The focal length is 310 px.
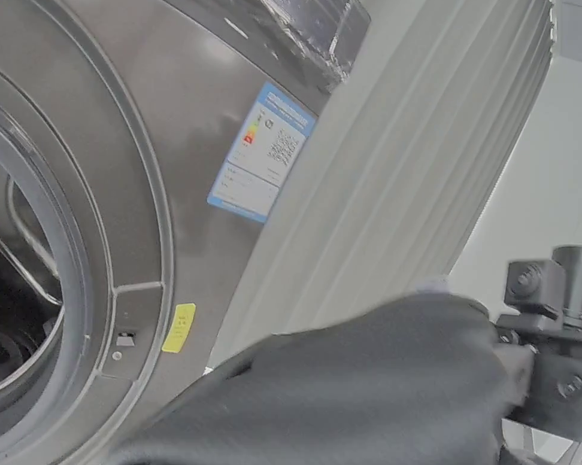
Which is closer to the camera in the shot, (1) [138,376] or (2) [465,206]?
(1) [138,376]

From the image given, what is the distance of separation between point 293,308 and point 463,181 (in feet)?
4.20

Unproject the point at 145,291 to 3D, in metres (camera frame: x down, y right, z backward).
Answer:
(0.046, -0.127, -0.258)

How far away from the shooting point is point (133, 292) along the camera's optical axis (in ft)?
0.83

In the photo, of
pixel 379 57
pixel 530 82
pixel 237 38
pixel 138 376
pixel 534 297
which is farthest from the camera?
pixel 530 82

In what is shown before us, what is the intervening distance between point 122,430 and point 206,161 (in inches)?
11.27

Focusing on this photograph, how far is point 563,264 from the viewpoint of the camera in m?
0.17

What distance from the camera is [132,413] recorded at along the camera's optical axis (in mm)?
277

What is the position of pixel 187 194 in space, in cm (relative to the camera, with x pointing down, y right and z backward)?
(-3.1, -8.2, -24.9)

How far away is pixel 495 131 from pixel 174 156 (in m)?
2.08

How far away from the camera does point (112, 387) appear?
260mm

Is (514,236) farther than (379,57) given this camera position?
Yes

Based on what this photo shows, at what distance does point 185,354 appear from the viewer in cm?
29.9

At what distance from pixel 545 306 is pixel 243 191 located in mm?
244

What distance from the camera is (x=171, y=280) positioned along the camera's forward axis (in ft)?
0.88

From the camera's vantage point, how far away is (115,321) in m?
0.25

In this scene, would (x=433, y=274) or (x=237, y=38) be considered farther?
(x=433, y=274)

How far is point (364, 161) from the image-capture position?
1036mm

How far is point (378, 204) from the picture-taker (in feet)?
3.93

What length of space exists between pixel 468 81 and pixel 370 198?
779 millimetres

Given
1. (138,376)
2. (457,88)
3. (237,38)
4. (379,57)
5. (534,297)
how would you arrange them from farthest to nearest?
(457,88) > (379,57) > (138,376) > (237,38) > (534,297)

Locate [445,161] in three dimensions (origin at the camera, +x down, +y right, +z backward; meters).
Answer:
(-0.371, 0.730, -1.408)

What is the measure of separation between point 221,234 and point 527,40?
229.9cm
